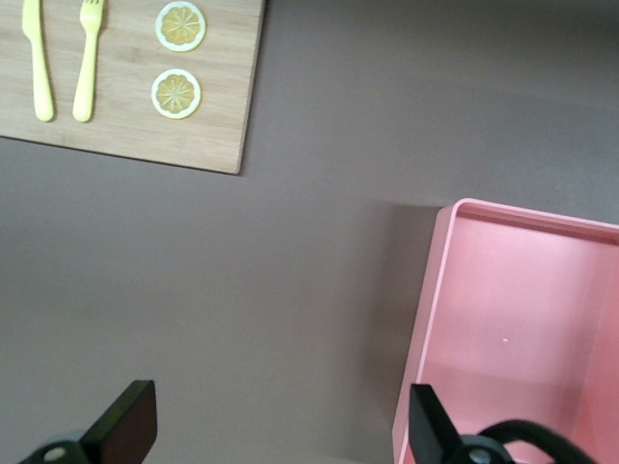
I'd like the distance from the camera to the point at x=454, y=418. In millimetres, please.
The point at x=454, y=418 lies at roughly 534 mm from the camera.

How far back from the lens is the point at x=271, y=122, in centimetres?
The point at x=271, y=122 appears at a camera distance of 52.2 cm.

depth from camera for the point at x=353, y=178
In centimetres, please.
The point at x=353, y=178 appears at a camera distance of 52.1 cm.

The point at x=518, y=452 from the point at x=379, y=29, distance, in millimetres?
The distance of the point at x=518, y=452 from the point at x=379, y=29 is about 547 mm.

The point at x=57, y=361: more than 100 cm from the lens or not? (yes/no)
No

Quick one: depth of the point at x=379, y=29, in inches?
In this image, the depth of the point at x=379, y=29 is roughly 19.9 in.

